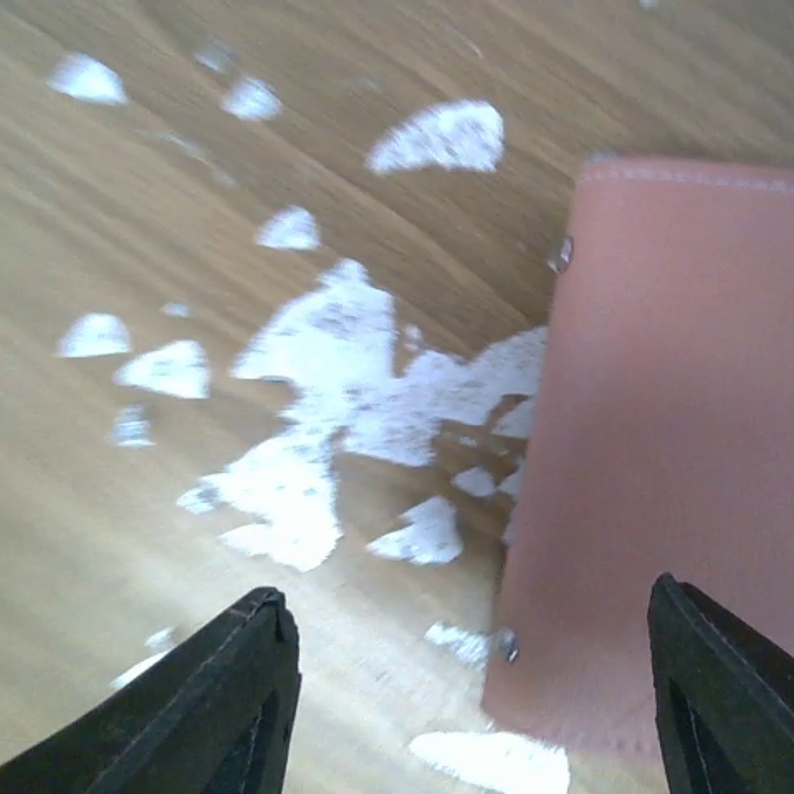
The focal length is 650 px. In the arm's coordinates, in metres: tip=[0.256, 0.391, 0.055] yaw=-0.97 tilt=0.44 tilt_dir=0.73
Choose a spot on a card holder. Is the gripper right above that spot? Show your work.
Card holder: pixel (751, 429)
Going straight down, the gripper lands at: (484, 555)
Gap right in the picture ≈ 0.047 m
Gap up in the picture ≈ 0.027 m
Picture right, in the arm's axes = (cos(yaw), sin(yaw)) = (cos(-0.97), sin(-0.97)) = (0.565, -0.825)
Picture up, in the arm's axes = (-sin(yaw), cos(yaw)) = (0.825, 0.565)
Move = gap right × picture right + gap up × picture up = 0.047 × (0.565, -0.825) + 0.027 × (0.825, 0.565) = (0.049, -0.024) m
Goal = tip + move = (0.256, 0.391) + (0.049, -0.024) = (0.305, 0.367) m
Length of the move = √(0.049² + (-0.024)²) = 0.055 m
Lined up (within 0.02 m)? 0.055 ≥ 0.02, so no
